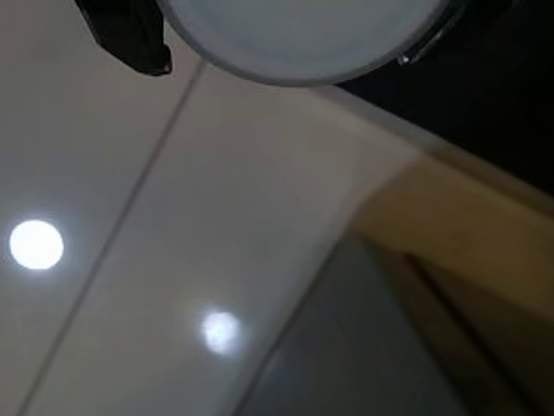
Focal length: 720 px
sensor-to-spot at pixel x=207, y=209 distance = 74.6 centimeters.
the spot at pixel x=120, y=180 distance from lens = 72.9 centimeters.
the spot at pixel x=235, y=233 camera depth = 75.6 centimeters.
farther object (the spot at pixel x=278, y=140 | the spot at pixel x=278, y=48) = The spot at pixel x=278, y=140.
distance between the spot at pixel x=278, y=48 and the spot at pixel x=235, y=233 = 67.9 centimeters.
lens-to-spot at pixel x=202, y=8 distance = 7.5 centimeters.
the spot at pixel x=244, y=168 depth estimate = 73.7 centimeters.
